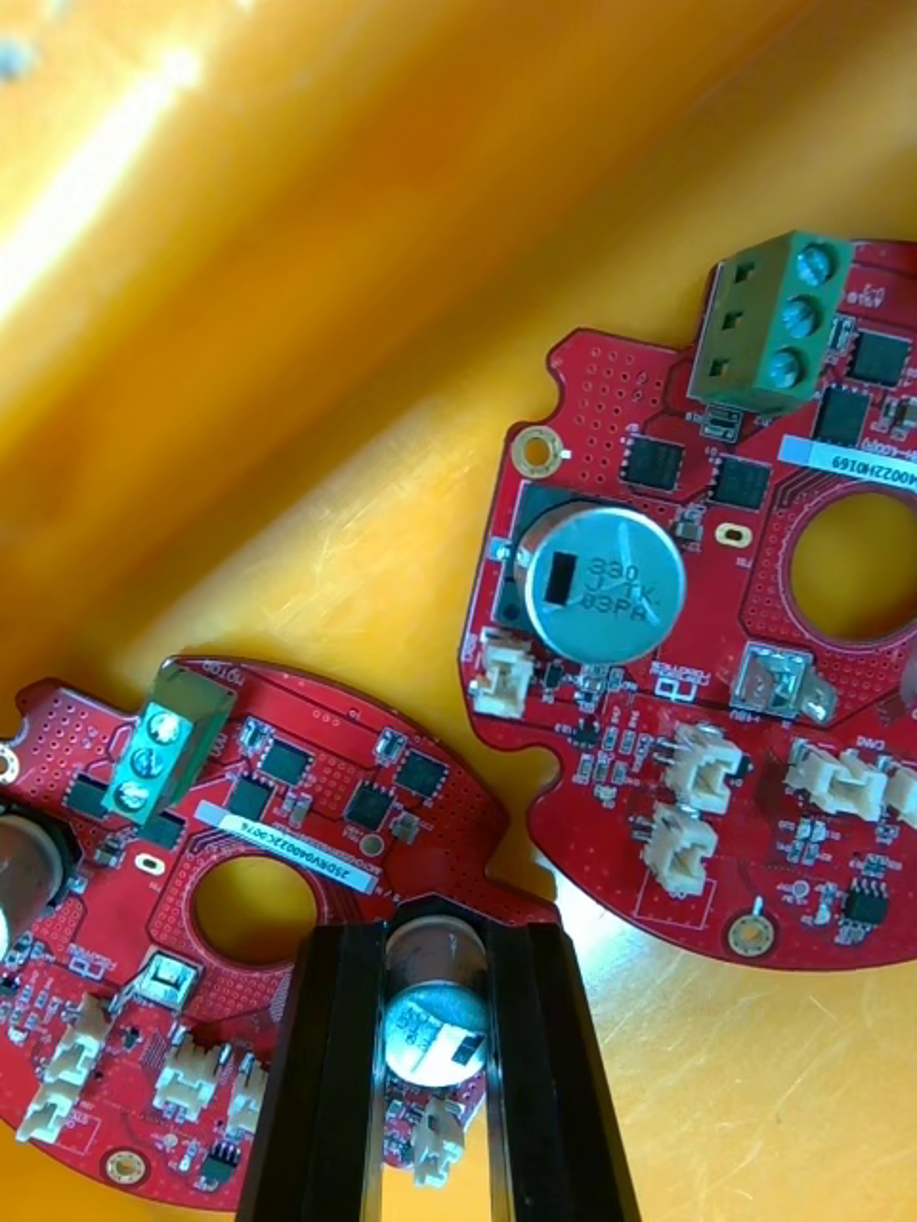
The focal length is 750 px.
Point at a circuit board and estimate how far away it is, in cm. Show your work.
Position in the image: (746, 778)
Endpoints: (688, 348), (688, 948)
Span in pixels = 948 - 348 = 600 px
Actual span ~ 7.8 cm
Distance = focal length * actual span / span in pixels = 750 * 7.8 / 600 = 9.8 cm
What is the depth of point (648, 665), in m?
0.093
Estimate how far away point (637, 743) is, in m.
0.095
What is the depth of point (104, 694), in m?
0.109
